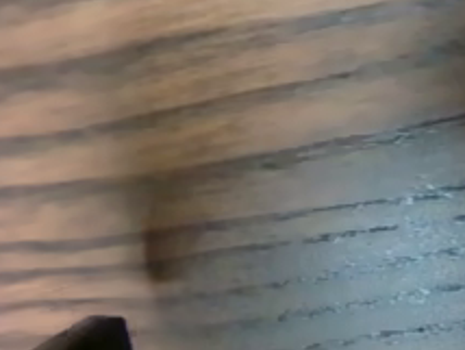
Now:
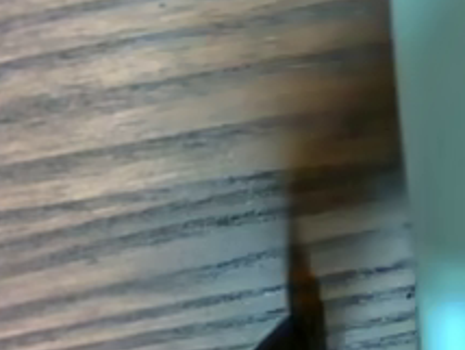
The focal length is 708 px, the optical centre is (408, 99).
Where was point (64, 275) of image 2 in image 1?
out of view
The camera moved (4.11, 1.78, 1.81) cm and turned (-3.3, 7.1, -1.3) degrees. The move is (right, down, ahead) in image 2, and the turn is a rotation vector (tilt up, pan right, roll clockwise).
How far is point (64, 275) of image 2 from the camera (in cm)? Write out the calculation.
In image 1: out of view, so can't triangulate
Depth ≈ 9.3 cm
